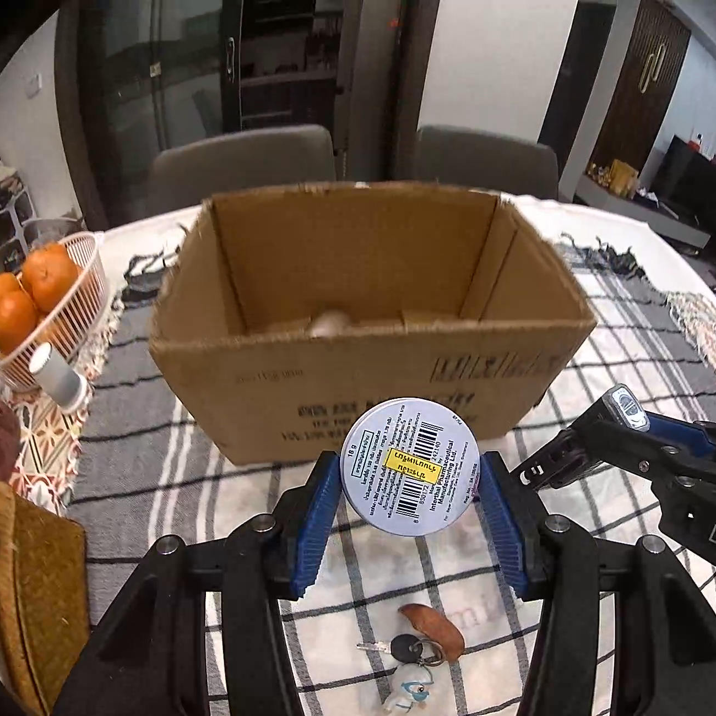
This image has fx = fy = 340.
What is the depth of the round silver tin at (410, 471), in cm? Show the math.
True size ≈ 4.8 cm
Edge pixels: (410, 397), (410, 536)
Size in the image = 536 - 397 = 139 px
Depth = focal length × true size / size in the image = 340 × 4.8 / 139 = 11.7 cm
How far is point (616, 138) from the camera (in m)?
1.840
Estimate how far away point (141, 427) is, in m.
0.236
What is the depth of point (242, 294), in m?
0.270
